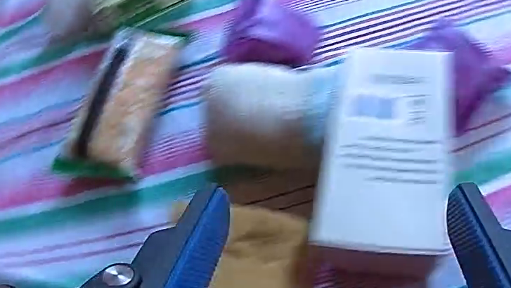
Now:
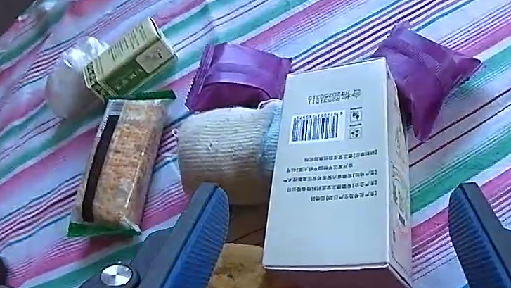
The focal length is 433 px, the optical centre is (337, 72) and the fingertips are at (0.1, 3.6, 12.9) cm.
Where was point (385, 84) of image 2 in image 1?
[447, 78]
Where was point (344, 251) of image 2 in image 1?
[399, 235]
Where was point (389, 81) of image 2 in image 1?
[450, 75]
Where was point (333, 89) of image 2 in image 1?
[396, 72]
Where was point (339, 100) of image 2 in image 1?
[400, 84]
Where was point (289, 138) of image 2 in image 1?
[345, 113]
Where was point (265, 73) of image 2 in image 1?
[304, 37]
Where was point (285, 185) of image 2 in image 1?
[340, 160]
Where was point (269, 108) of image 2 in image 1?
[314, 75]
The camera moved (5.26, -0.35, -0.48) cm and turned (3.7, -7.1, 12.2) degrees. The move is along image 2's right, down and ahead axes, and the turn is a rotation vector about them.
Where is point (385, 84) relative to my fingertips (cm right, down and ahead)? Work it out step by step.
Same point in image 1: (447, 78)
Lens distortion: small
With the camera's turn undone = (447, 78) rotated by (-3.7, 7.1, -12.2) degrees = (508, 76)
Shift in x = 508 - 385 = 123 px
Pixels from centre = 508 - 337 = 171 px
Depth = (focal length · move right - pixels from centre · move ahead) / shift = (433 · 5.26 - 171 · (-0.48)) / 123 = (2277.58 - (-82.08)) / 123 = 2359.66 / 123 = 19.2 cm
Right of the camera = (x - centre x) · depth / focal length = (385 - 337) · 19.2 / 433 = 2.1 cm
Down from the camera = (y - centre y) · depth / focal length = (84 - 72) · 19.2 / 433 = 0.5 cm
Offset = (right, down, depth) - fingertips = (2.1, 0.5, 19.2) - (0.1, 3.6, 12.9) = (2.0, -3.1, 6.3) cm
Between the fingers? no
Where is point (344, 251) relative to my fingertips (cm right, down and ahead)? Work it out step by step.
Same point in image 1: (399, 235)
Lens distortion: noticeable, but triangulation still works here
With the camera's turn undone = (399, 235) rotated by (-3.7, 7.1, -12.2) degrees = (496, 249)
Shift in x = 496 - 344 = 152 px
Pixels from centre = 496 - 337 = 159 px
Depth = (focal length · move right - pixels from centre · move ahead) / shift = (433 · 5.26 - 159 · (-0.48)) / 152 = (2277.58 - (-76.32)) / 152 = 2353.9 / 152 = 15.5 cm
Right of the camera ≈ 0.3 cm
Down from the camera ≈ 6.8 cm
Offset = (right, down, depth) - fingertips = (0.3, 6.8, 15.5) - (0.1, 3.6, 12.9) = (0.2, 3.2, 2.6) cm
Between the fingers? no
